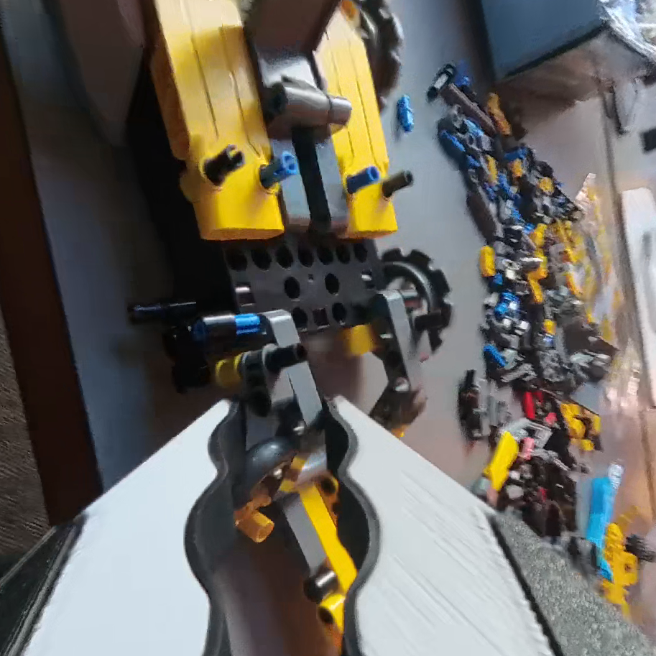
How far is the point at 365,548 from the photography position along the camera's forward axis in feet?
0.307

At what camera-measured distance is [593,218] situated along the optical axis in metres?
0.545

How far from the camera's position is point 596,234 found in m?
0.543

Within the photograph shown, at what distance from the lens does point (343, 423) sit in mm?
122

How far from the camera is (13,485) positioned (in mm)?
728

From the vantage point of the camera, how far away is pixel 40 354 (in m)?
0.140

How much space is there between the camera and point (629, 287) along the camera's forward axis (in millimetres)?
616

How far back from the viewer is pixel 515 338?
1.103ft
